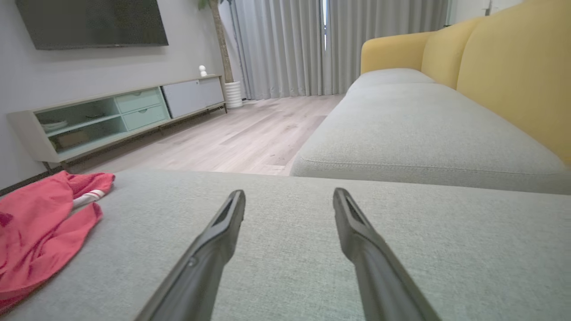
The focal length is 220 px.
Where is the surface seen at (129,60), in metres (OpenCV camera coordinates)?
(-1.509, -1.139, 2.066)

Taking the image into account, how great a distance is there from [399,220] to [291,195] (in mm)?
138

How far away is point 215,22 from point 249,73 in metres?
0.963

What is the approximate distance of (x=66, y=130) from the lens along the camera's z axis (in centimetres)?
148.3

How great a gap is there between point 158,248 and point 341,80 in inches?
139.08

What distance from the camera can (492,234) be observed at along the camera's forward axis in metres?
0.202

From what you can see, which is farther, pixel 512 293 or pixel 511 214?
pixel 511 214

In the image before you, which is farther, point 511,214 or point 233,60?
point 233,60

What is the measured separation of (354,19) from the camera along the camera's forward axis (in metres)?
2.875

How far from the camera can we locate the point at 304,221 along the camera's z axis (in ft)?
0.810

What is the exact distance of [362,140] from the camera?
52.7 centimetres

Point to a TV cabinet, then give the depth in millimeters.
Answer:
(112, 116), 1721 millimeters

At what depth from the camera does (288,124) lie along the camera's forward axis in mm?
2137

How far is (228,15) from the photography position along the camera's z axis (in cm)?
334.9

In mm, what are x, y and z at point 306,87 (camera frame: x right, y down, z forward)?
(324, -1454, 3494)

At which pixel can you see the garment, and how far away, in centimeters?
(40, 223), 27.4 centimeters

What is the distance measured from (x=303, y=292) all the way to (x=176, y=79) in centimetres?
303.0

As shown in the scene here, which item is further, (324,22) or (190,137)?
(324,22)

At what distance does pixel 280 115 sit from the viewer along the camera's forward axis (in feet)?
8.242
